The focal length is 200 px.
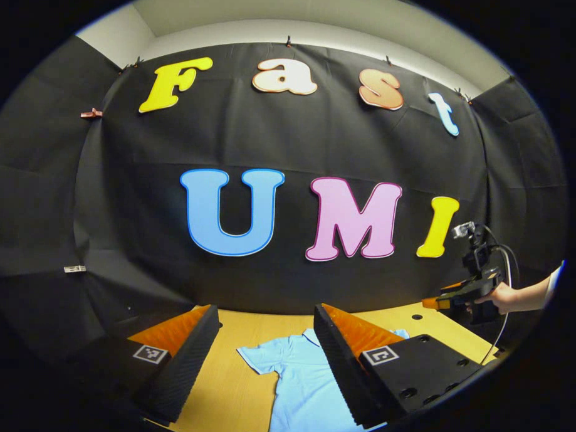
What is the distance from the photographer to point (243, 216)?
23.68 inches

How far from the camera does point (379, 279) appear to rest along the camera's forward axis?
702mm

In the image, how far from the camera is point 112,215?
0.56 metres

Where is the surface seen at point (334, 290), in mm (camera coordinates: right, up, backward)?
(182, -320, -702)

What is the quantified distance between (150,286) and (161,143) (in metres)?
0.64

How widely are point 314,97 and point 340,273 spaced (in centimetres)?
72.8

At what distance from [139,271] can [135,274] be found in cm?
2.5

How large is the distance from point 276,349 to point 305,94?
986mm

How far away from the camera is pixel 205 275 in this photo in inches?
25.93

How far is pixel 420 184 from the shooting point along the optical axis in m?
0.64

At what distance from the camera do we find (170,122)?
0.54 metres

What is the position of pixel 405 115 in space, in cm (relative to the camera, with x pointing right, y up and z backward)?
(50.2, 46.7, -62.9)

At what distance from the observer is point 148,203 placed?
0.58 metres

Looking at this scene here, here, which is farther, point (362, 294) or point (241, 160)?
point (362, 294)

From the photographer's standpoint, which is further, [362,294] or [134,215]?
[362,294]

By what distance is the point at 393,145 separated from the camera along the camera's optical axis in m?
0.63

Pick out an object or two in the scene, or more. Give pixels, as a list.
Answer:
- shirt (301, 382)
- table (232, 389)
